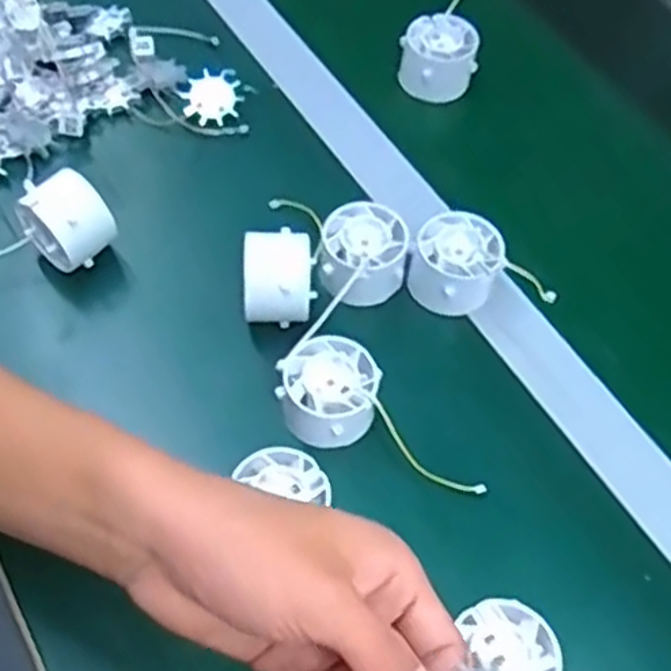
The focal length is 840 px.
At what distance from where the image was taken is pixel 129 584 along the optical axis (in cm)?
30.3

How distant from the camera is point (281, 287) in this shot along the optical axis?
1.521ft

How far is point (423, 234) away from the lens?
0.49 m

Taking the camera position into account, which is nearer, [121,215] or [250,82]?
[121,215]

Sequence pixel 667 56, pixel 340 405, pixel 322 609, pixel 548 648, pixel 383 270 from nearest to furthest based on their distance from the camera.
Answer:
pixel 322 609 → pixel 548 648 → pixel 340 405 → pixel 383 270 → pixel 667 56

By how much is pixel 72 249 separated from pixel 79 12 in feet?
0.75

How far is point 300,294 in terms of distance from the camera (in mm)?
470

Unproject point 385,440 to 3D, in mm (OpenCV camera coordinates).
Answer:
(27, 59, 467)

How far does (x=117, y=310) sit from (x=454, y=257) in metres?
0.21

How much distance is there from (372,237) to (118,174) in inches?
6.99

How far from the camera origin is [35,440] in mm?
331

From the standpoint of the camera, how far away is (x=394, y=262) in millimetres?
487

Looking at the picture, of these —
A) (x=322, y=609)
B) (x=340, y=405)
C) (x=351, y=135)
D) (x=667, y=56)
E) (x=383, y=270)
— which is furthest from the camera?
(x=667, y=56)

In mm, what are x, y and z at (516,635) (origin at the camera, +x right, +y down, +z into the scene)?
(81, 135, 372)

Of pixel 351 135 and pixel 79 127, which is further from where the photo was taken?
pixel 351 135

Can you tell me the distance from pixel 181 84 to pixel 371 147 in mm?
148

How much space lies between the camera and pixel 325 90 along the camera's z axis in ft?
2.07

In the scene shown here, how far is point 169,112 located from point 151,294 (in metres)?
0.14

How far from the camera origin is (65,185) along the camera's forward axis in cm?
47.6

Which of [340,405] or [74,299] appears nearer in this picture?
[340,405]

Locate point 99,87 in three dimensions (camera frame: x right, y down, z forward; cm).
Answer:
(-16.2, -16.8, 58.0)

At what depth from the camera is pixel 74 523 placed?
30.7cm

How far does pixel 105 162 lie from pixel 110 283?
0.293ft
